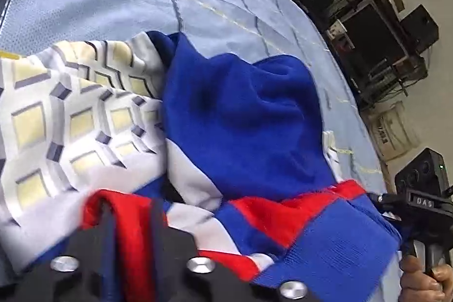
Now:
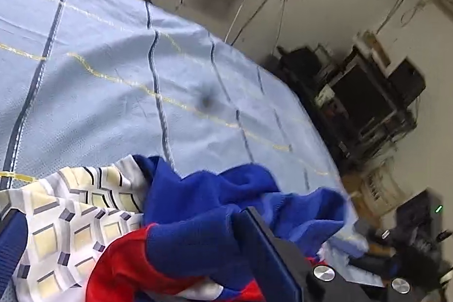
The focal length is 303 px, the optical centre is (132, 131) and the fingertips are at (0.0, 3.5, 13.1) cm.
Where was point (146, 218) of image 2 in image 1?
[165, 104]
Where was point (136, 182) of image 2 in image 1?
[151, 64]
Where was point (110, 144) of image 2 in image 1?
[118, 25]
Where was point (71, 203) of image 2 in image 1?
[67, 77]
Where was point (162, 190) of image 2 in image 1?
[186, 68]
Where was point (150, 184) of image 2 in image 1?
[167, 66]
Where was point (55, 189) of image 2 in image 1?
[46, 64]
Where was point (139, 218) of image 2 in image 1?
[156, 104]
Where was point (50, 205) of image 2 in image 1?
[38, 78]
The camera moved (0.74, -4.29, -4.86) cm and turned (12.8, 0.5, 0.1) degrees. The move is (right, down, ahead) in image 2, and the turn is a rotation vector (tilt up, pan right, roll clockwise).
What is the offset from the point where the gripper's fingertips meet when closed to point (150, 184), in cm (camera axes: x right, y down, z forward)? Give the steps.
Same point in image 1: (167, 66)
Lens distortion: small
Corrected for the turn = (167, 66) rotated by (-12.8, -0.5, -0.1) degrees = (164, 135)
Shift in y = 135 − 184 = -49 px
Pixels from centre = 135 − 131 = 4 px
Depth = (focal length × move down − pixels from centre × move ahead) ÷ shift = (303 × (-4.29) − 4 × (-4.86)) ÷ (-49) = (-1299.87 − (-19.44)) ÷ (-49) = -1280.43 ÷ (-49) = 26.1 cm
Right of the camera = (x − centre x) × depth ÷ focal length = (150 − 132) × 26.1 ÷ 303 = 1.6 cm
Down from the camera = (y − centre y) × depth ÷ focal length = (184 − 131) × 26.1 ÷ 303 = 4.6 cm
From the fingertips = (right, down, depth) − fingertips = (1.6, 4.6, 26.1) − (0.0, 3.5, 13.1) = (1.6, 1.1, 13.0) cm
Between the fingers? no
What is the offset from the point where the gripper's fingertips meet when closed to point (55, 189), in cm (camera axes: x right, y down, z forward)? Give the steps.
Same point in image 1: (46, 64)
Lens distortion: too large to triangulate
Depth ≈ 21.3 cm
Right of the camera ≈ -5.7 cm
Down from the camera ≈ 4.3 cm
From the fingertips = (right, down, depth) − fingertips = (-5.7, 4.3, 21.3) − (0.0, 3.5, 13.1) = (-5.7, 0.8, 8.2) cm
Between the fingers? no
